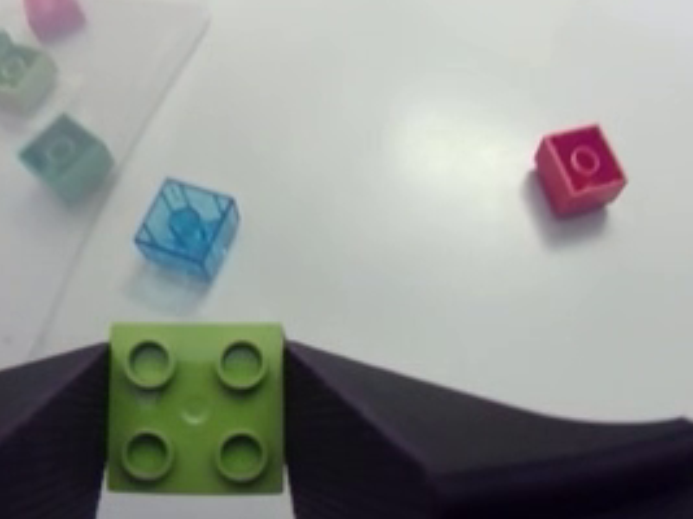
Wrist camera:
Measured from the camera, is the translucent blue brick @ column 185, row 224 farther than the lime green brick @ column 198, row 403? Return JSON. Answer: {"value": true}
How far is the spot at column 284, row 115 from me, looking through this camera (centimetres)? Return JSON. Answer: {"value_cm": 27.7}
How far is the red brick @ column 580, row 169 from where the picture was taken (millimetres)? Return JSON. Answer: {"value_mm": 244}
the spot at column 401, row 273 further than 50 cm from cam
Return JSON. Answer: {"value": false}
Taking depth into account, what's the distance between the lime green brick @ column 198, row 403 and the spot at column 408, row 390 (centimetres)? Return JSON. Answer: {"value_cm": 4.1}
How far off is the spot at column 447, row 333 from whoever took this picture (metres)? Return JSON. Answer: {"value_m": 0.235}
